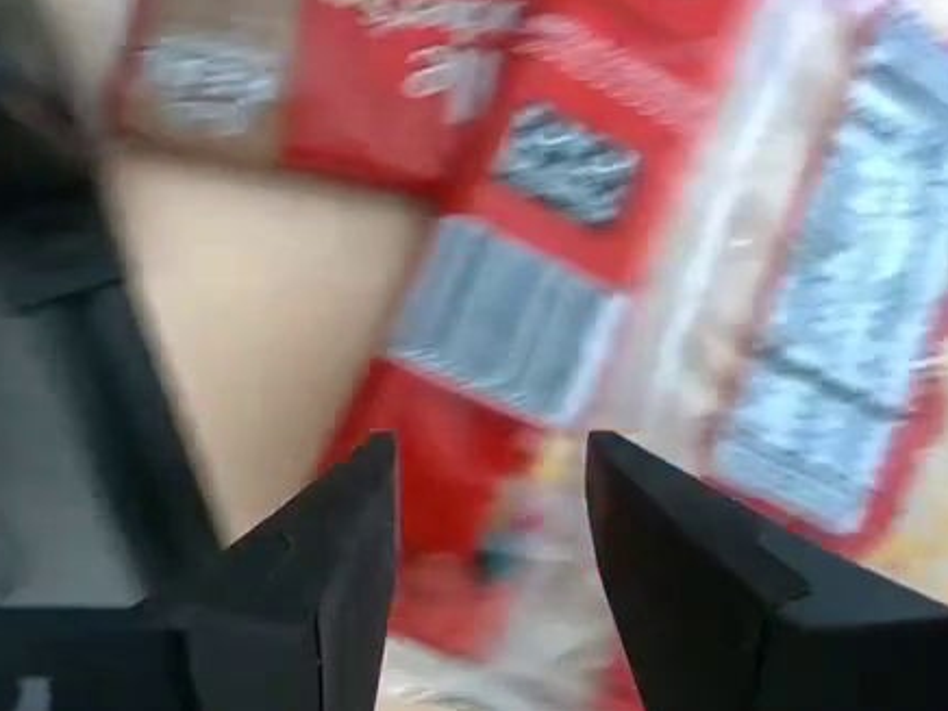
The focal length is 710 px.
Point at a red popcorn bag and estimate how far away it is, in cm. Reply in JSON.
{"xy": [312, 64], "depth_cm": 12.8}
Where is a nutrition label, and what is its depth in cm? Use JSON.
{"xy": [818, 409], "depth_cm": 13.2}
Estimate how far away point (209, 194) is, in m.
0.139
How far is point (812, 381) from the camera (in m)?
0.132
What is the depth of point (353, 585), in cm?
6.8
